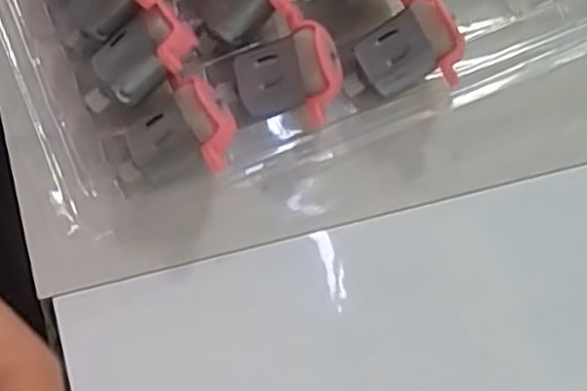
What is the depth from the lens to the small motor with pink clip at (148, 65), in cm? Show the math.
Opposite edges: (85, 101), (188, 24)
Physical span parallel to the image plane ≈ 3.6 cm
Span in the image = √((188 − 85)² + (101 − 24)²) = 129 px
Focal length ≈ 770 px
Distance from the camera = focal length × physical span ÷ span in the image = 770 × 3.6 ÷ 129 = 21.5 cm
